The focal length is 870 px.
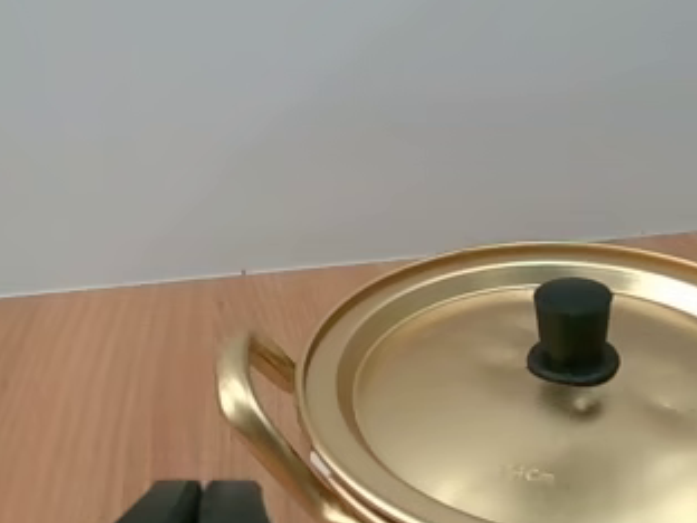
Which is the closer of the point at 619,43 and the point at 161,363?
the point at 161,363

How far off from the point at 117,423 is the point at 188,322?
3.45 inches

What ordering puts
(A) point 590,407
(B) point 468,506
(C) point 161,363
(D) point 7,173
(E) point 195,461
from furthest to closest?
(D) point 7,173
(C) point 161,363
(E) point 195,461
(A) point 590,407
(B) point 468,506

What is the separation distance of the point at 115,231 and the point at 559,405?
308mm

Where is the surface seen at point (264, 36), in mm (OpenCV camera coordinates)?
(-43, -114, 447)

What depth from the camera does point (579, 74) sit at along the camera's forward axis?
0.47m

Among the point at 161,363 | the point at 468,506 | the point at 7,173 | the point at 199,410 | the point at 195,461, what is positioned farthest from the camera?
the point at 7,173

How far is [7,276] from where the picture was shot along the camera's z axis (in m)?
0.49

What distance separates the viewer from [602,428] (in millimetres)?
246

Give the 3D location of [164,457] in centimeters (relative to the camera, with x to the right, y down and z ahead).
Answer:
(-7.8, 8.2, 35.9)

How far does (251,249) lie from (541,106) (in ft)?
0.58

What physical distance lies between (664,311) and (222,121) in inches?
9.89

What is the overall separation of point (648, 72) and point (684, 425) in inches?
10.98

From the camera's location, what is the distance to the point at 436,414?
0.26m

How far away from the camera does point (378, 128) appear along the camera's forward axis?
475 millimetres

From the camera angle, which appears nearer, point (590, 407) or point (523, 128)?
point (590, 407)

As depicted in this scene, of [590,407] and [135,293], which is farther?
[135,293]

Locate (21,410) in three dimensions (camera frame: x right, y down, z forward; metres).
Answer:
(-0.153, 0.069, 0.394)

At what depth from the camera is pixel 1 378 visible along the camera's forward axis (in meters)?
0.42

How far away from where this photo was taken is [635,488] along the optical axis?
0.23m

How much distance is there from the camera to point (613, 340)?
0.29m

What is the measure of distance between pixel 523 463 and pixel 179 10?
0.30 metres

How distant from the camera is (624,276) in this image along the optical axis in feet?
1.08
